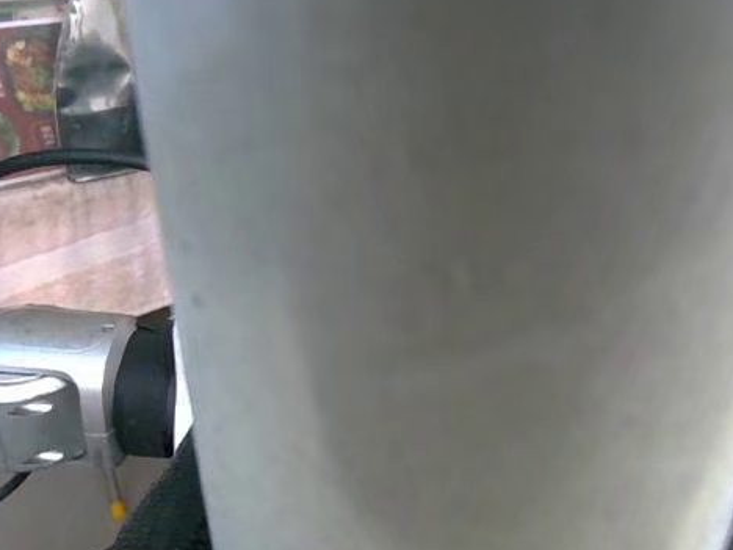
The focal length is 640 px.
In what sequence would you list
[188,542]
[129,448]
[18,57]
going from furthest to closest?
[18,57] > [129,448] > [188,542]

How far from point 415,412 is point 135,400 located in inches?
8.42

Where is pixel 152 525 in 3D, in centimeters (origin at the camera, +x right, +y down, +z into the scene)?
(-2.4, 2.8, 7.0)

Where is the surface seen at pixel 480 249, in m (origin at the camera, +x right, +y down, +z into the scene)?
(0.009, -0.002, 0.049)

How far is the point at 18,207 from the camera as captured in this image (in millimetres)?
771

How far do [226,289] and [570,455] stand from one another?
0.108ft

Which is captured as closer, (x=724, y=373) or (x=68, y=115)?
(x=724, y=373)

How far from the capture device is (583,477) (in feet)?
0.18

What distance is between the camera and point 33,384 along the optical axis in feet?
0.76

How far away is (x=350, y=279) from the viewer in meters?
0.05

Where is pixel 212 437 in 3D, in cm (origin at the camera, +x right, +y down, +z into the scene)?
(-1.5, 1.6, 6.2)

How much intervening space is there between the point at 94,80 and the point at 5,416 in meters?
0.65

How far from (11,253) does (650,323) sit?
34.23 inches

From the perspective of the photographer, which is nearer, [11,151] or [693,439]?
[693,439]

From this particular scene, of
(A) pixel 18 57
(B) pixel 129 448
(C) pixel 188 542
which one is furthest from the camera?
(A) pixel 18 57

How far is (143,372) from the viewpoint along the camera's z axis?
0.805 feet

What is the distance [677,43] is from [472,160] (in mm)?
16

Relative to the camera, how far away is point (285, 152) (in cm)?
4.9

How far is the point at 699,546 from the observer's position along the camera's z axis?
0.06 metres

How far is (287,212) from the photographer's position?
51mm

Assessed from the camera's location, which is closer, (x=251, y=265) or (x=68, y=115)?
(x=251, y=265)

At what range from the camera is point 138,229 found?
2.789ft
